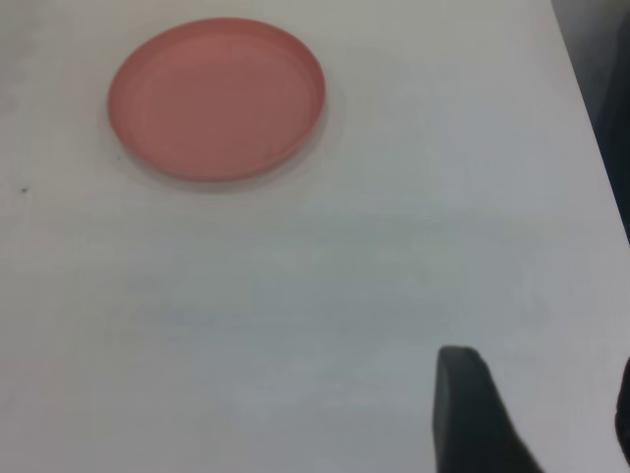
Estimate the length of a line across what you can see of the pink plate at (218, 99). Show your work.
Physical span ≈ 20.7 cm
Opposite edges: (108, 99), (325, 99)
Span in the image = 325 - 108 = 217 px
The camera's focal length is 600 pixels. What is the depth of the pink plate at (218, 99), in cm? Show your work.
Depth = focal length × physical span / span in the image = 600 × 20.7 / 217 = 57.2 cm
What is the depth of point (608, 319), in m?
0.458
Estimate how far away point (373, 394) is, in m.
0.432
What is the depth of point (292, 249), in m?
0.497
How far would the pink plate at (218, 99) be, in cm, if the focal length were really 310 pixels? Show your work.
Depth = focal length × physical span / span in the image = 310 × 20.7 / 217 = 29.6 cm
